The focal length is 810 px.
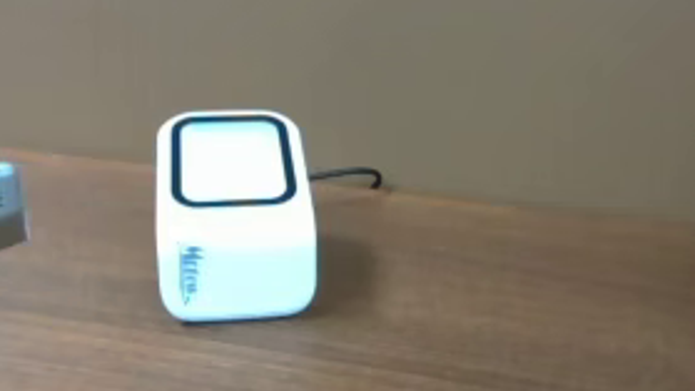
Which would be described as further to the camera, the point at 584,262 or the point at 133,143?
the point at 133,143

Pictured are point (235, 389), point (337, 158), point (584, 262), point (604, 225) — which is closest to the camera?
point (235, 389)

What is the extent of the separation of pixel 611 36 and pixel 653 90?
0.050m

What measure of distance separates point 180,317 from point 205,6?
265 millimetres

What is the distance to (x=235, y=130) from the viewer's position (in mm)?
505

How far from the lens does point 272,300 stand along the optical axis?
465mm

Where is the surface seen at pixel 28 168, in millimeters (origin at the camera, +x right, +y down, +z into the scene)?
(-259, -22, 663)

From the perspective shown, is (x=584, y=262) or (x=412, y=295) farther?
(x=584, y=262)

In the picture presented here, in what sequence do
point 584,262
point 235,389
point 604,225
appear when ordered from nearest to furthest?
point 235,389, point 584,262, point 604,225

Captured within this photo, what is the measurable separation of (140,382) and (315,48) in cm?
29.7

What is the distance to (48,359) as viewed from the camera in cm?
42.9

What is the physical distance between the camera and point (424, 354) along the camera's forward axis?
0.441m

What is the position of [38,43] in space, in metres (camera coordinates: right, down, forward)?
(-0.250, -0.123, 0.662)

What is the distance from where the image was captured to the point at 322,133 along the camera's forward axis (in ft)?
2.098

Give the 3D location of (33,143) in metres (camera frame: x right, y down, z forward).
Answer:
(-0.270, -0.045, 0.703)

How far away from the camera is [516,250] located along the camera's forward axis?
1.817ft

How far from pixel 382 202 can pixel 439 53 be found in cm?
11.9

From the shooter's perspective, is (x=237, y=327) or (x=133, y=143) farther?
(x=133, y=143)

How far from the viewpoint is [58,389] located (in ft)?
1.330

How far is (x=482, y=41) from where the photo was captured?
0.581 m

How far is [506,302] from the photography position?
0.492 metres
